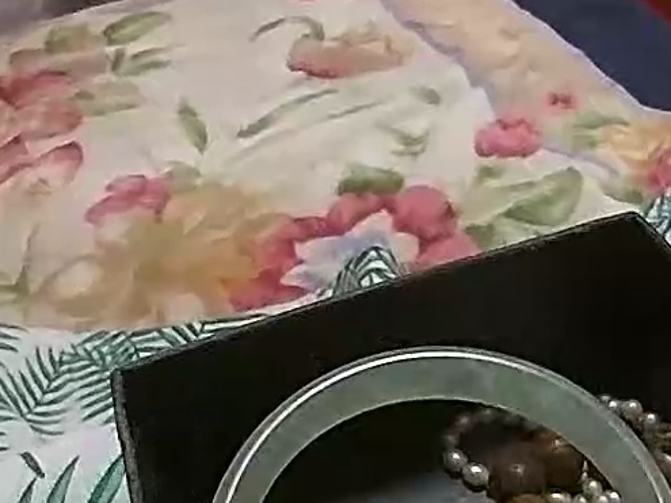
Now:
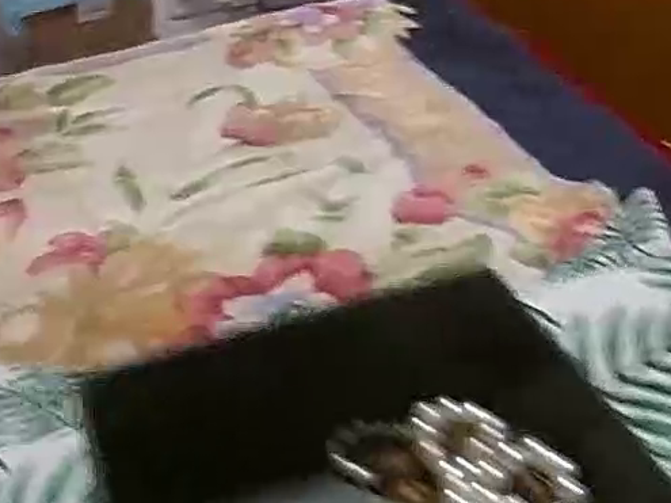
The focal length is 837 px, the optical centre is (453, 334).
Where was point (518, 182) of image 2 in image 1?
[606, 111]
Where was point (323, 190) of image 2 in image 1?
[398, 123]
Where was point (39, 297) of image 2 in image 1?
[98, 246]
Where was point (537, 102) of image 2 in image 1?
[621, 28]
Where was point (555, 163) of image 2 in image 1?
[642, 91]
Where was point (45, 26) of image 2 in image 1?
out of view
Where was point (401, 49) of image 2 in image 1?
out of view
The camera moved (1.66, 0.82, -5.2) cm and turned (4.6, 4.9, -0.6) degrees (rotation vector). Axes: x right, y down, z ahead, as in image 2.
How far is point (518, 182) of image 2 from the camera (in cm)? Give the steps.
Same point in image 1: (606, 111)
Lens distortion: too large to triangulate
Depth ≈ 95.4 cm
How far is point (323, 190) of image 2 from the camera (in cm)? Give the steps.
Same point in image 1: (398, 123)
Lens distortion: small
Corrected for the turn = (398, 123) rotated by (-4.6, -4.9, 0.6) degrees = (329, 191)
Disparity in x = 329 − 323 = 6 px, too small to triangulate
Depth ≈ 91.5 cm
